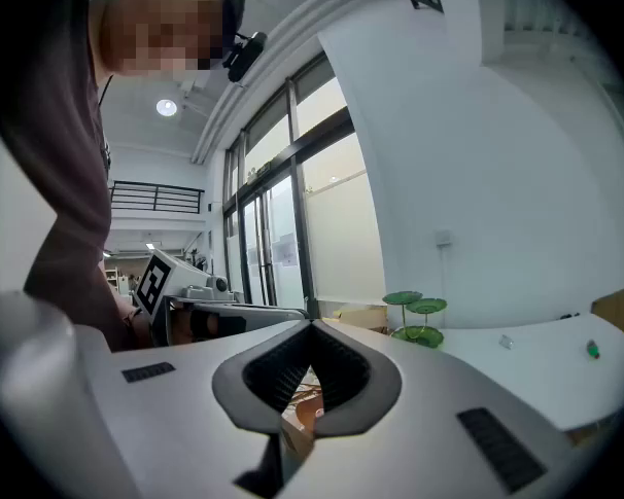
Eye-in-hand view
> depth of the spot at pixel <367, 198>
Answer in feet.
4.4
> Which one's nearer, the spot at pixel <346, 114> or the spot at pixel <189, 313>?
spot at pixel <189, 313>
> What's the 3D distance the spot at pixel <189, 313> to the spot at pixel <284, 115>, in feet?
10.4
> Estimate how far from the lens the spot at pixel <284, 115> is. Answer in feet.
7.1
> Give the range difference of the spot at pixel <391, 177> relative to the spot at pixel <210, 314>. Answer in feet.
2.6
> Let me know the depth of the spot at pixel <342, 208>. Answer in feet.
5.0
